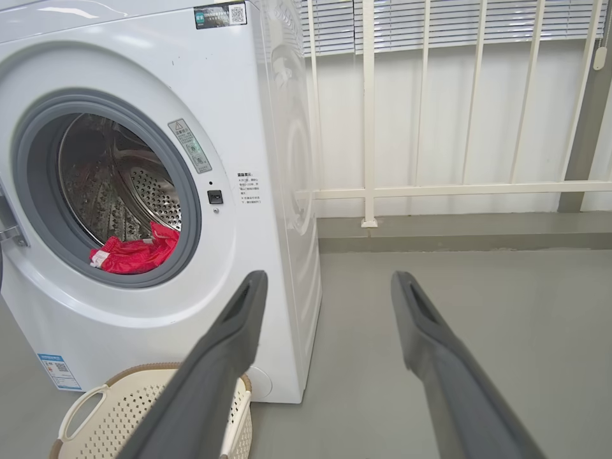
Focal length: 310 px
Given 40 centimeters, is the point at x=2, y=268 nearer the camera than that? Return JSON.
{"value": false}
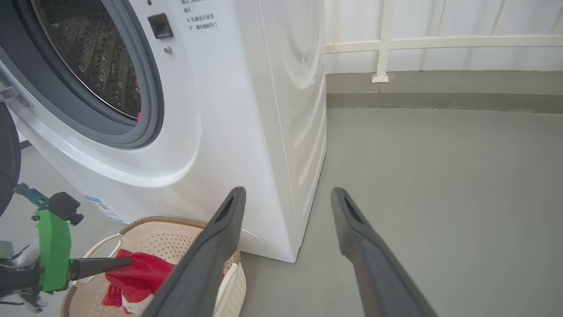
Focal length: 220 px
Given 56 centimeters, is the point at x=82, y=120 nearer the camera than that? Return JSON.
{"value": true}
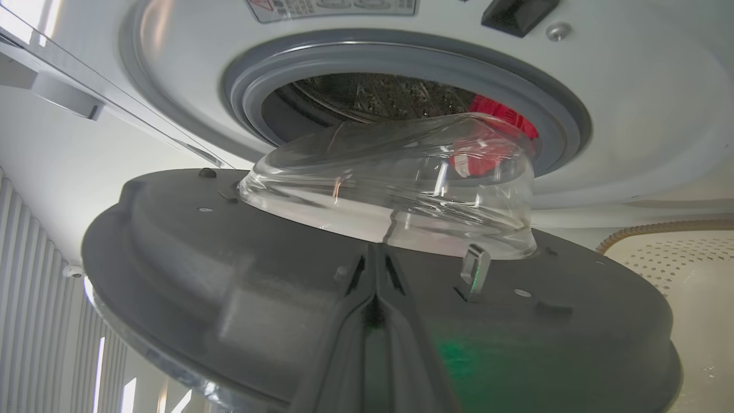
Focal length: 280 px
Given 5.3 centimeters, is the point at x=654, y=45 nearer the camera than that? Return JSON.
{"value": false}
